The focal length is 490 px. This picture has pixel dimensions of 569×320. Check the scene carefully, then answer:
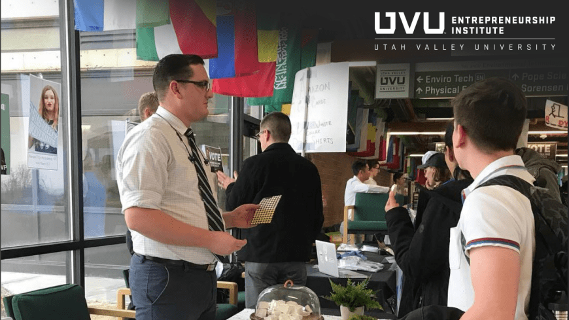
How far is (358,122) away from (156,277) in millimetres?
6346

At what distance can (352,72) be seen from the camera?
26.5 ft

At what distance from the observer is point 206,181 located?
7.32 feet

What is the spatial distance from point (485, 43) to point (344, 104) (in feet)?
9.33

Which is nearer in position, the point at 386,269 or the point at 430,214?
the point at 430,214

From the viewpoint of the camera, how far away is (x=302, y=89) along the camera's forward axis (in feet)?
18.6

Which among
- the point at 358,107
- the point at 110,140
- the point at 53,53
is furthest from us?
the point at 358,107

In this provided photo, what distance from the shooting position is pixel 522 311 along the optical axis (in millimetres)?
1116

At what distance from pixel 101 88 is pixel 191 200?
2.25m

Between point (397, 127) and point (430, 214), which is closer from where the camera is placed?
point (430, 214)

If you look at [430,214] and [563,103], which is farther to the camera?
[563,103]

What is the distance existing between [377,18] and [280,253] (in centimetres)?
373

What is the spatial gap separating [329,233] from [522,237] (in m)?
7.83

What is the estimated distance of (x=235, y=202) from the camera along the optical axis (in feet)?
11.6

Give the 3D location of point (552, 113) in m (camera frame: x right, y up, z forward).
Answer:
(4.15, 0.72, 7.63)

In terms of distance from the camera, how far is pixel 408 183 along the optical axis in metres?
23.0

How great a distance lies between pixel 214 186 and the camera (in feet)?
7.81

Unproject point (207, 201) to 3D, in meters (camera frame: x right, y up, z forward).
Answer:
(-0.34, -0.18, 2.20)

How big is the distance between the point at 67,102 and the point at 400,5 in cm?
395

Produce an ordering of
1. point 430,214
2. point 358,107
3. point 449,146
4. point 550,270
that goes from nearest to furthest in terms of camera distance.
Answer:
point 550,270
point 430,214
point 449,146
point 358,107

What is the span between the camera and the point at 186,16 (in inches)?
137

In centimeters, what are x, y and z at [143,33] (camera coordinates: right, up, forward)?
(-101, 90, 353)

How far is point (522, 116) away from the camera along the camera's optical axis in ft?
3.97
